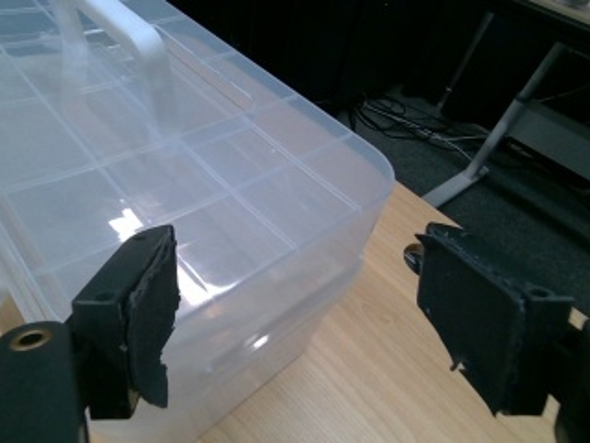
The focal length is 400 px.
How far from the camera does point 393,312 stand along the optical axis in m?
0.375

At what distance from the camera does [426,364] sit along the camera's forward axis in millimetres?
347

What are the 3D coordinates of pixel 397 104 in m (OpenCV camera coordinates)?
(0.514, -0.594, 2.072)

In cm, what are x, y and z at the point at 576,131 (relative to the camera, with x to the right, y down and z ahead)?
(94.5, -30.2, 141.9)

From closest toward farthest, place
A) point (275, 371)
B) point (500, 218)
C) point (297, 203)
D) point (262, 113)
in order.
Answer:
point (297, 203), point (262, 113), point (275, 371), point (500, 218)

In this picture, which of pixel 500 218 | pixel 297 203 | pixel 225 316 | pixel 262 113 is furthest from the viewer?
pixel 500 218

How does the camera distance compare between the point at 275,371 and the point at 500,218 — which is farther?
the point at 500,218

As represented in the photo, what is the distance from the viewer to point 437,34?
193.7cm

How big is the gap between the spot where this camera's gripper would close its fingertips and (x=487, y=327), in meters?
0.052

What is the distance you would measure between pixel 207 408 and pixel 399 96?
6.979 ft

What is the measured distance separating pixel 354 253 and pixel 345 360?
14.0 cm

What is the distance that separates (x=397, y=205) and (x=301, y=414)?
0.901 feet

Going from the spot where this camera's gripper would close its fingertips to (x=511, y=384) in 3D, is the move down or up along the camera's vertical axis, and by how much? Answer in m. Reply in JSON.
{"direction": "down", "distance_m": 0.021}

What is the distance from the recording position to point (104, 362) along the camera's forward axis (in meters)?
0.065

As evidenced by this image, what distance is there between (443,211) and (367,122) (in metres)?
0.576

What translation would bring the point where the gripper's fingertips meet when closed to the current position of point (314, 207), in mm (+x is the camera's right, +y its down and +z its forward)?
(9, -13, 83)

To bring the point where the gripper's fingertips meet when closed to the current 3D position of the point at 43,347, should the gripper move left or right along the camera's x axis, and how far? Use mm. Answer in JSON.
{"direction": "left", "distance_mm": 38}

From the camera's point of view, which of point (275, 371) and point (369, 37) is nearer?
point (275, 371)

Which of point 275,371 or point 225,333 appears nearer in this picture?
point 225,333

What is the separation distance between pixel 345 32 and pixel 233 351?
151.6 centimetres

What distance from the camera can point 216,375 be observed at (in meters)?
0.197

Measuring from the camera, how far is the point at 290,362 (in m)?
0.313

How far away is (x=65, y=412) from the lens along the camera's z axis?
4.7cm

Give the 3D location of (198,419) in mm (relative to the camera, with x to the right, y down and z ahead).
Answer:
(-58, 119, 236)

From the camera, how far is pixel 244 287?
0.163 meters

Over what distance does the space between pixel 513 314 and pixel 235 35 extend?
1.522 meters

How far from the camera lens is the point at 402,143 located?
6.011 ft
